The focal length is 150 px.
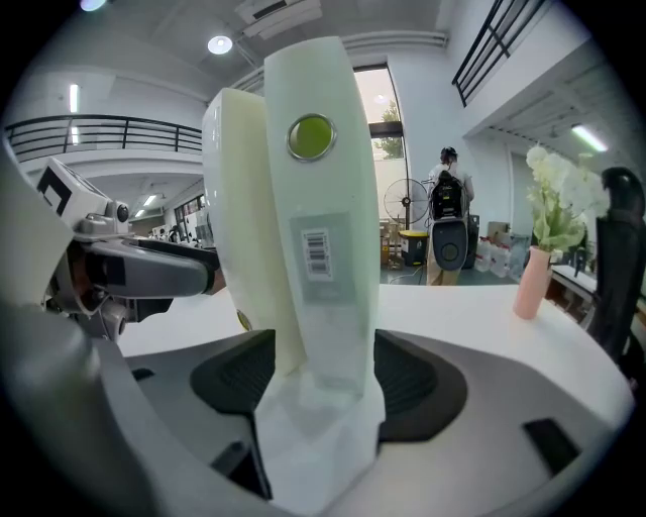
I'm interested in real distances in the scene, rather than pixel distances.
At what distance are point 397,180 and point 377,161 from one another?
0.580m

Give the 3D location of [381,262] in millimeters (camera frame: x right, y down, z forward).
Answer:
(999, 128, 2486)

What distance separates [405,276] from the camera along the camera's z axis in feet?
6.461

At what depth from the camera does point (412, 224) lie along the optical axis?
2.593m

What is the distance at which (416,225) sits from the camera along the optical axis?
2.549 metres

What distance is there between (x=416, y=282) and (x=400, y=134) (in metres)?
2.899

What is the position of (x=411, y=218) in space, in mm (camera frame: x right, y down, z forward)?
(1671, -675, 2580)

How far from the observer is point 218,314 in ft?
0.977

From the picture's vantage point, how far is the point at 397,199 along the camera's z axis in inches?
103.33

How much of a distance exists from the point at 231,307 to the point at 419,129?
365.9 centimetres

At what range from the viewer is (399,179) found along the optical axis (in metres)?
2.720

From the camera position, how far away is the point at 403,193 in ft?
8.534

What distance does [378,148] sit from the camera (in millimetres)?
2688

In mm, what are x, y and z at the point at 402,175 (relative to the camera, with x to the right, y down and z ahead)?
(1624, -1613, 2679)

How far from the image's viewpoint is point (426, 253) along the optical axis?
2.155 metres
